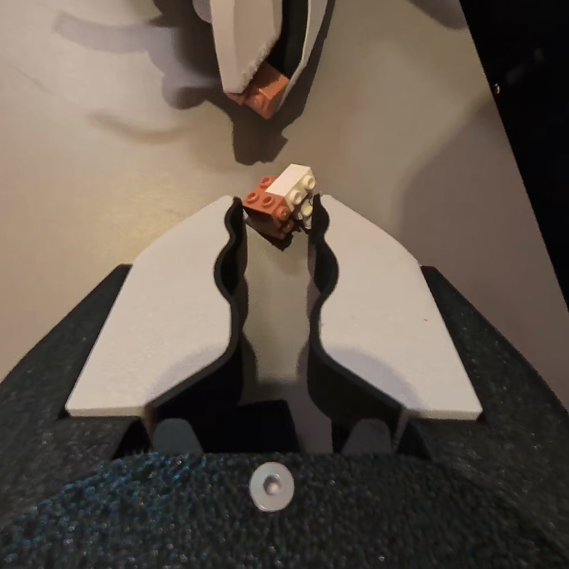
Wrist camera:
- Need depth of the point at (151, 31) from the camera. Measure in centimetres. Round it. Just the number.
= 15
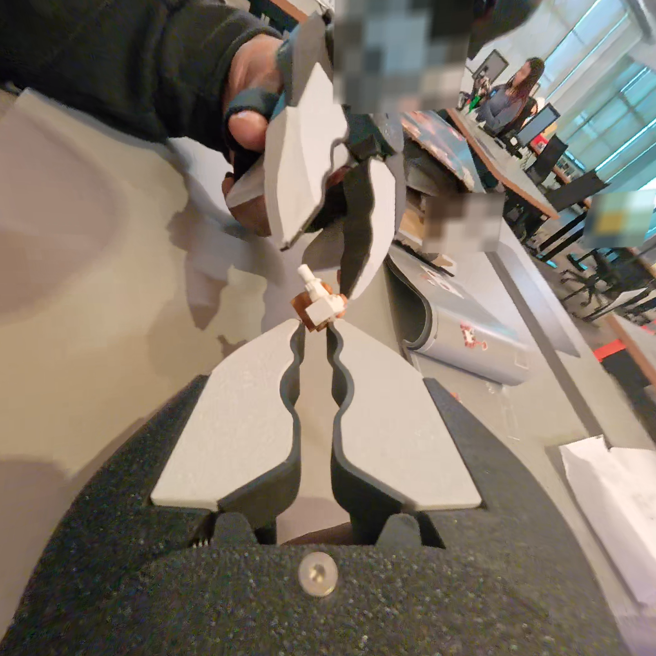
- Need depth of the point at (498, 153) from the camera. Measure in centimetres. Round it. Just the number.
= 263
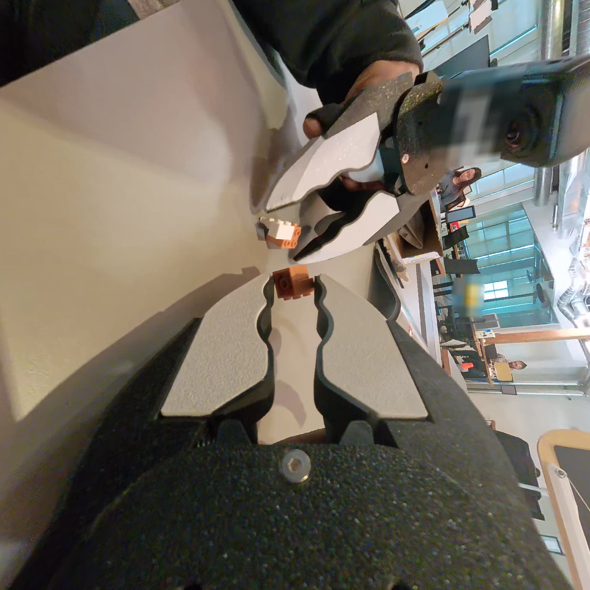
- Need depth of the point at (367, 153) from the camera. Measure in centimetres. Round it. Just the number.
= 17
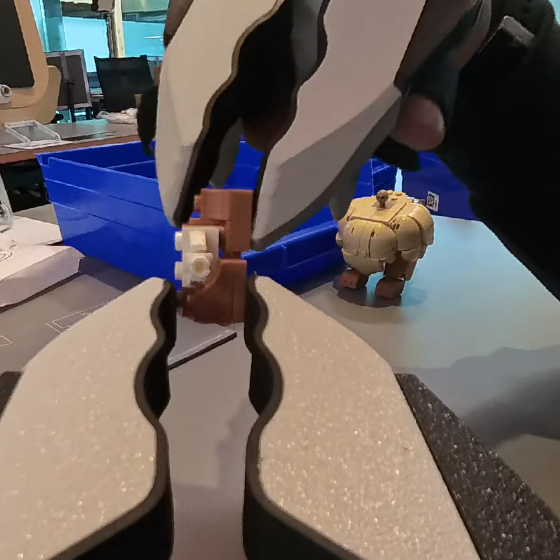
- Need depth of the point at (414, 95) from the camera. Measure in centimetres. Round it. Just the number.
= 17
